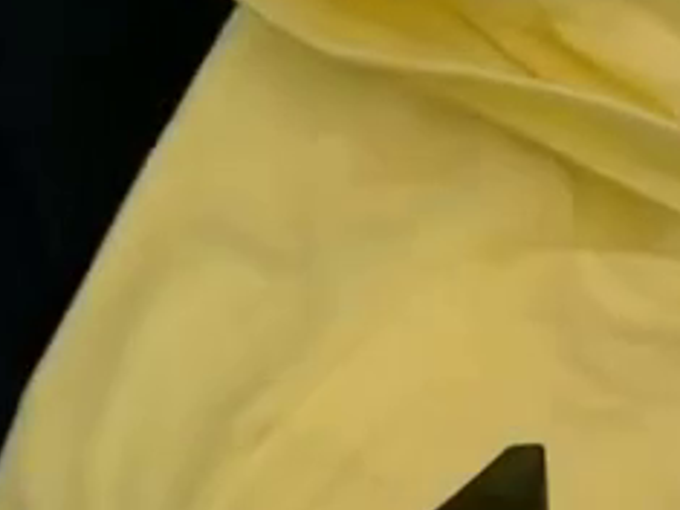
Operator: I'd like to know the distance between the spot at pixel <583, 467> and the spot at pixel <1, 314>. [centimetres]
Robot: approximately 12.9 centimetres
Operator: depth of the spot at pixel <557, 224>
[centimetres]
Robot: approximately 22.2 centimetres
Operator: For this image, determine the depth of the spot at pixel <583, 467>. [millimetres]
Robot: approximately 207 millimetres
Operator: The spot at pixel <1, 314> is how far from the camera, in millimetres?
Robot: approximately 219 millimetres
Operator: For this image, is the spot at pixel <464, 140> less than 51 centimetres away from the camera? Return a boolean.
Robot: true
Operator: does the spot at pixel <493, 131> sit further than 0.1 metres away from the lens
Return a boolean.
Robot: true
